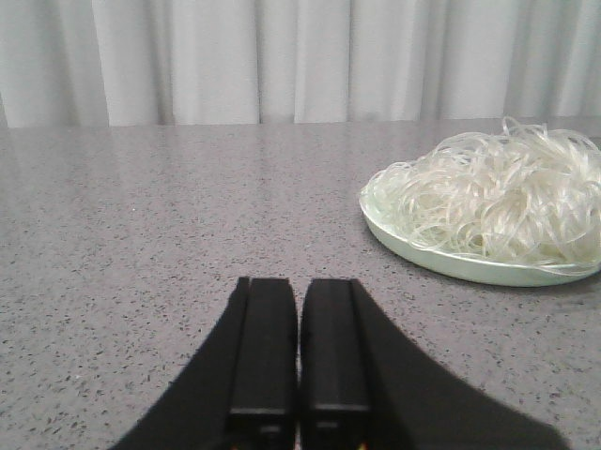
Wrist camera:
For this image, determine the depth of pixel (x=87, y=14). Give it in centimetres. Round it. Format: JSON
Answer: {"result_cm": 64}
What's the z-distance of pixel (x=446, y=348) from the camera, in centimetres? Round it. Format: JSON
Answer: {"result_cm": 23}
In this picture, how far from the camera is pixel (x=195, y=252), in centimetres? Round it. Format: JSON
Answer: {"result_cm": 32}
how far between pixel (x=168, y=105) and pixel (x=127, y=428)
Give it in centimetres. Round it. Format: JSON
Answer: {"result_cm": 59}
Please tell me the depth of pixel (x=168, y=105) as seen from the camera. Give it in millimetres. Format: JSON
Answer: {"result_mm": 711}
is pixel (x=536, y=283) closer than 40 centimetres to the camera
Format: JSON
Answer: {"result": true}
